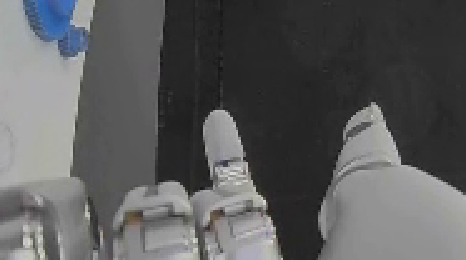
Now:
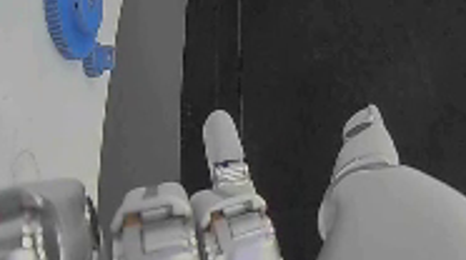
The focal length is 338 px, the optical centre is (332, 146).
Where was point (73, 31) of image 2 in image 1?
[49, 13]
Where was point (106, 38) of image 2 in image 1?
[81, 21]
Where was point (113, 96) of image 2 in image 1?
[89, 76]
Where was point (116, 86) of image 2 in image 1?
[91, 67]
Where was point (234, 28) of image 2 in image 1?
[214, 17]
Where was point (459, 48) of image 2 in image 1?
[439, 40]
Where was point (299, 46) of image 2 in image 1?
[278, 35]
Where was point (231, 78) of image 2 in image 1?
[212, 66]
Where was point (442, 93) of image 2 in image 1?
[420, 84]
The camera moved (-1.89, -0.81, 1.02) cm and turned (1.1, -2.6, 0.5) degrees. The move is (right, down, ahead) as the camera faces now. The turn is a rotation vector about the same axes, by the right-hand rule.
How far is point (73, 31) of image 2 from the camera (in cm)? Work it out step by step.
In image 1: (49, 13)
Lens distortion: too large to triangulate
Estimated depth ≈ 17.7 cm
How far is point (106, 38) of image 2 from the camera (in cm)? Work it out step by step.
In image 1: (81, 21)
Lens distortion: too large to triangulate
Estimated depth ≈ 24.8 cm
